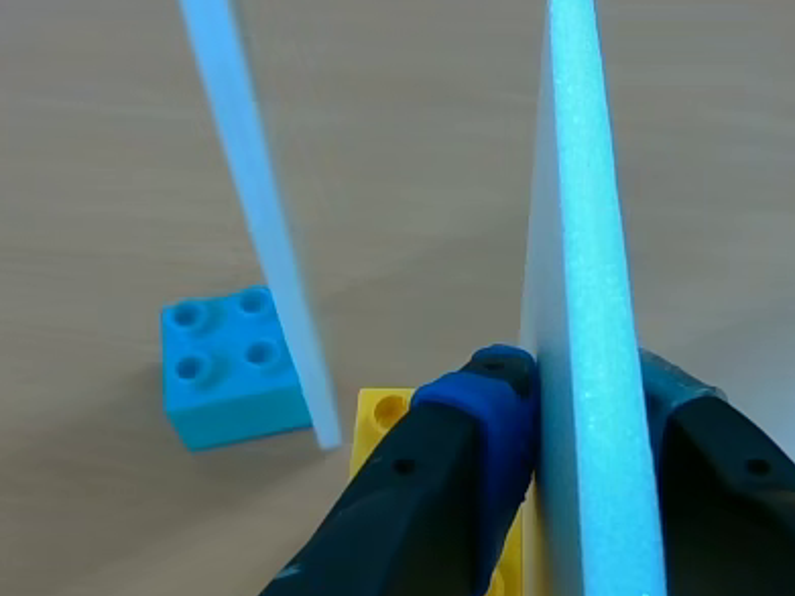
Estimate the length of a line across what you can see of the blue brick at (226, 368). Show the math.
True span ~ 3.5 cm
Edge pixels: (212, 300), (242, 440)
Span in the image = sqrt((242 - 212)**2 + (440 - 300)**2) = 143 px
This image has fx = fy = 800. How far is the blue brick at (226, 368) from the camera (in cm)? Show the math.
Depth = focal length * true span / span in the image = 800 * 3.5 / 143 = 19.6 cm
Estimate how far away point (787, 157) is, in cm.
27.4
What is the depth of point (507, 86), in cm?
29.0
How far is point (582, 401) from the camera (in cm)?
8.1
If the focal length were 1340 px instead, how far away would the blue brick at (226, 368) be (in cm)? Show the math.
Depth = focal length * true span / span in the image = 1340 * 3.5 / 143 = 32.8 cm
